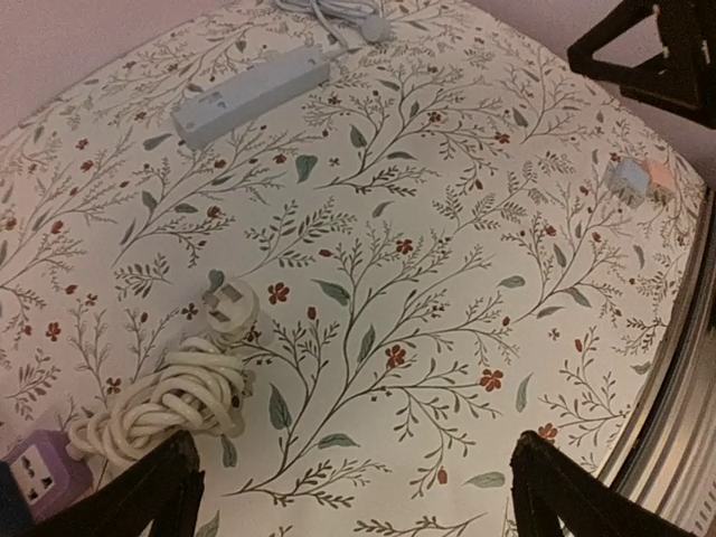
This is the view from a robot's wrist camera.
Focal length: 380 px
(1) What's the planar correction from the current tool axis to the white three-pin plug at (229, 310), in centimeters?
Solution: Left 7.6 centimeters, down 3.2 centimeters.
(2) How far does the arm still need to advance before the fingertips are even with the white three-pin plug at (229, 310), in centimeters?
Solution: Roughly 12.6 centimeters.
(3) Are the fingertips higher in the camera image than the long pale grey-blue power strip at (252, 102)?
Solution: No.
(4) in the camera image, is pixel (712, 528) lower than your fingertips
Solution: Yes.
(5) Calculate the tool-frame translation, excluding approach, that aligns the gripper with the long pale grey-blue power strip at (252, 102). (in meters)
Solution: Left 0.100 meters, up 0.085 meters.
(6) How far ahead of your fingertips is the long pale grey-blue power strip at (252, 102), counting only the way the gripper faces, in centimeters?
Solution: Roughly 30.8 centimeters.
